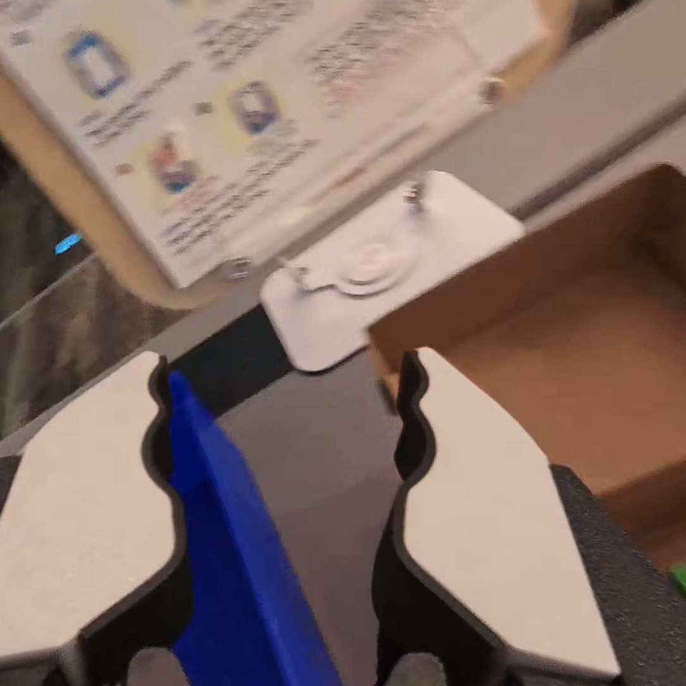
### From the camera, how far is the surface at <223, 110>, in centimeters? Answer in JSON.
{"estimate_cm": 32.4}

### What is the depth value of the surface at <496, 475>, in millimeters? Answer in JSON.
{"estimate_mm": 89}

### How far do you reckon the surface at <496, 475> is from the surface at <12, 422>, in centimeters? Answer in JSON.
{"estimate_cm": 247.2}

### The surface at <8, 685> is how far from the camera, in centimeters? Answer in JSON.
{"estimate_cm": 5.0}

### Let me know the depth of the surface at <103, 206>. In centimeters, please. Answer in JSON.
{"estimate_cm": 32.5}

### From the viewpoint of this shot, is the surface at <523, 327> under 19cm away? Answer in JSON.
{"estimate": false}

